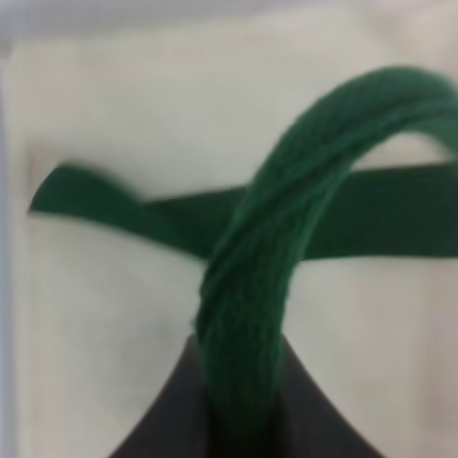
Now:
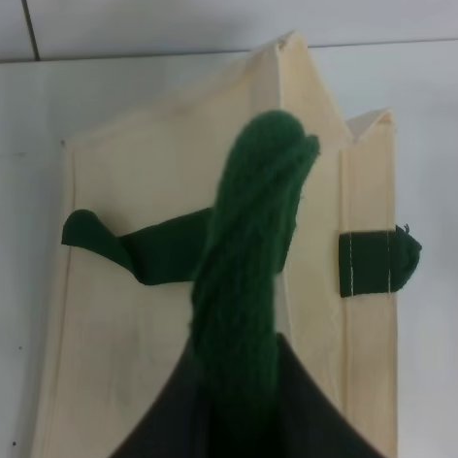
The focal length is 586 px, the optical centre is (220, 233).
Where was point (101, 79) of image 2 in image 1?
out of view
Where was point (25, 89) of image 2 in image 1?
out of view
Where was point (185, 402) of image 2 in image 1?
on the gripper
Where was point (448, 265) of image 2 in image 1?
out of view
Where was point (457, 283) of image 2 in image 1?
out of view
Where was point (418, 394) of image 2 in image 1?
out of view
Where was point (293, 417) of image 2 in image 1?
on the gripper
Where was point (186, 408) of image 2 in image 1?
on the gripper
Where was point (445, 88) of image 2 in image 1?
out of view
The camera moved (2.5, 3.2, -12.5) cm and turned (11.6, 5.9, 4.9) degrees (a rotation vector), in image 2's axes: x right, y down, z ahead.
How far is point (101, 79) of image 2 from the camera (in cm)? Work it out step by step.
Match in image 1: out of view, so can't triangulate
Estimated depth ≈ 37.4 cm
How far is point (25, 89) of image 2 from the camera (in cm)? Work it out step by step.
Match in image 1: out of view, so can't triangulate
Estimated depth ≈ 36.3 cm
